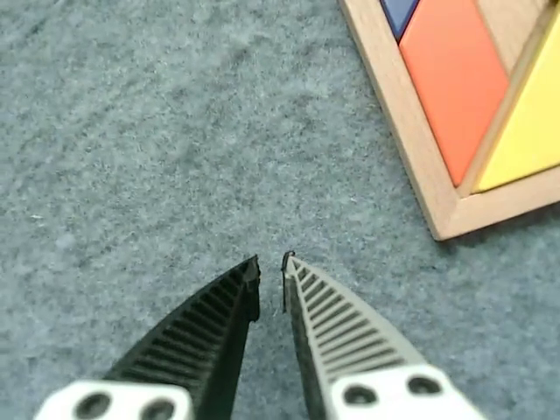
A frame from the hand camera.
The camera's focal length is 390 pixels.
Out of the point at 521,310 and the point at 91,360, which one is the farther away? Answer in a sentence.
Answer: Out of the point at 521,310 and the point at 91,360, the one further from the camera is the point at 91,360.
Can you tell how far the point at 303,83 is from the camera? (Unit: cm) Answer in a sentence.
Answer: The image puts the point at 303,83 at a depth of 13.9 centimeters.
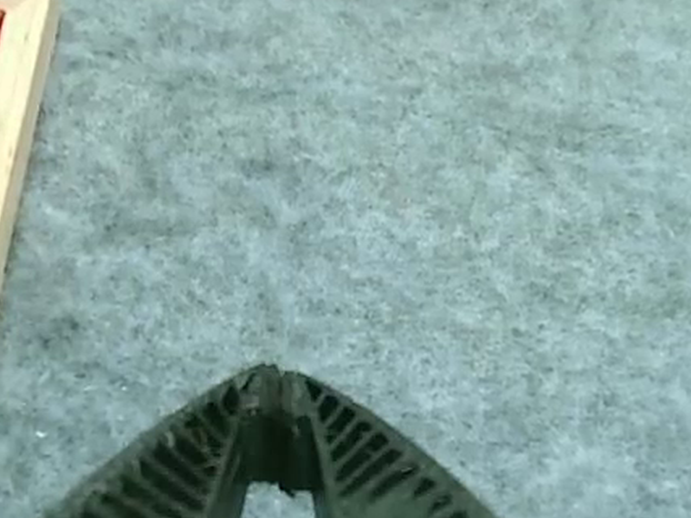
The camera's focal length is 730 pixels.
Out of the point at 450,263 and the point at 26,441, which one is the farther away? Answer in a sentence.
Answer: Out of the point at 450,263 and the point at 26,441, the one further from the camera is the point at 450,263.
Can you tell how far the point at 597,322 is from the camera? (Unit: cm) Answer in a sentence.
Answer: The image puts the point at 597,322 at a depth of 17.6 centimeters.
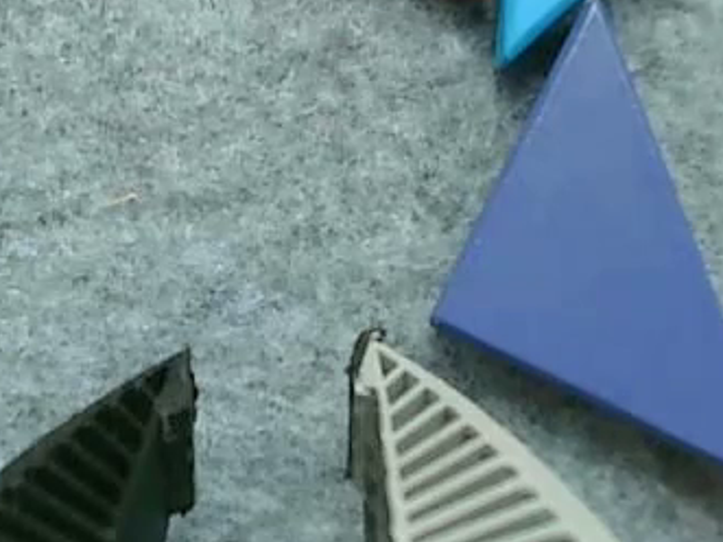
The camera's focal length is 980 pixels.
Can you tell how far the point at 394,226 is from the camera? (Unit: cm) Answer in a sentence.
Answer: The image puts the point at 394,226 at a depth of 13.9 centimeters.
